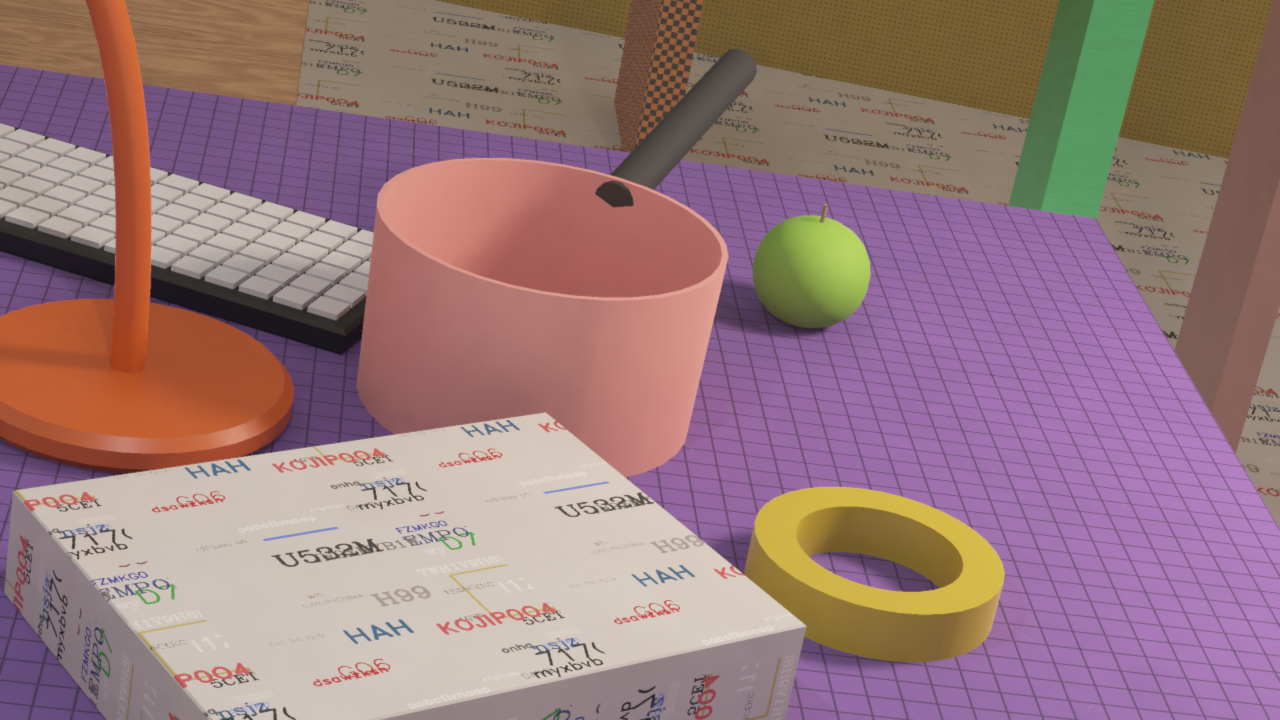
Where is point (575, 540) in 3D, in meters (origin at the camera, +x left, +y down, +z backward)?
(0.026, 0.074, -1.079)

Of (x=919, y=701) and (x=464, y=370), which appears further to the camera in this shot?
(x=464, y=370)

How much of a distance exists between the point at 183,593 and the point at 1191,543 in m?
0.532

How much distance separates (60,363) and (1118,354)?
23.82 inches

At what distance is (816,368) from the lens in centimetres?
139.9

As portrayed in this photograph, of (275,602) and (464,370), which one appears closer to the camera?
(275,602)

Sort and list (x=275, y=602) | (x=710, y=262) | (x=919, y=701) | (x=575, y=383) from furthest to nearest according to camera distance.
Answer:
(x=710, y=262) > (x=575, y=383) > (x=919, y=701) > (x=275, y=602)

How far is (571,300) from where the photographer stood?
1186mm

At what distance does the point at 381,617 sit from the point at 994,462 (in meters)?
0.436

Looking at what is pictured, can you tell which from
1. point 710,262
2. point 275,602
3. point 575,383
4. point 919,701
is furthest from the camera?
point 710,262

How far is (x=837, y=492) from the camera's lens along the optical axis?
121.5 centimetres

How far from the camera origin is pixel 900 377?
55.42 inches

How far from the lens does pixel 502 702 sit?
0.967 meters

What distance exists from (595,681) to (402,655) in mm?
74

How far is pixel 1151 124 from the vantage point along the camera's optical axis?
14.235 feet

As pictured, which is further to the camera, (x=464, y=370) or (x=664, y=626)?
(x=464, y=370)

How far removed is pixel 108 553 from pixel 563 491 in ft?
0.670

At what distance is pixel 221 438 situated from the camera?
1176mm

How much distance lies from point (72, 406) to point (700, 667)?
1.082ft

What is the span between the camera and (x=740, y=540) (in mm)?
1207

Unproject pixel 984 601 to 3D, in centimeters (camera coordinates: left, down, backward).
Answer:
(-14.9, 10.5, -114.3)

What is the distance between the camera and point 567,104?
4.021m

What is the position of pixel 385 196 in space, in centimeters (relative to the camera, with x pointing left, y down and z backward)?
(12.2, -7.8, -126.2)
